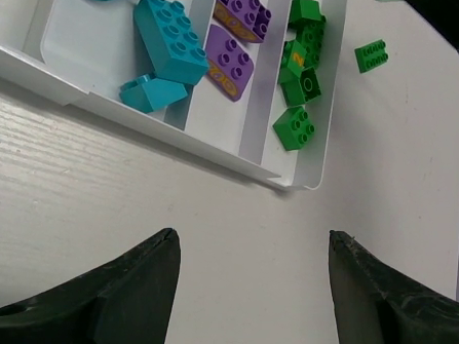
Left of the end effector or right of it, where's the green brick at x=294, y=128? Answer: right
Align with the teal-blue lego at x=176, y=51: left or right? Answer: left
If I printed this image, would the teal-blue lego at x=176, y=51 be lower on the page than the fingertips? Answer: no
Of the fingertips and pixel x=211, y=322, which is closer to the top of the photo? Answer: the fingertips
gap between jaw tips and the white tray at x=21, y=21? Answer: about 208 mm
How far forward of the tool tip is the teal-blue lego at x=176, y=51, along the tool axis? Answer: about 156 mm
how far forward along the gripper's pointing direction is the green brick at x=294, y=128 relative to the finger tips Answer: about 213 mm
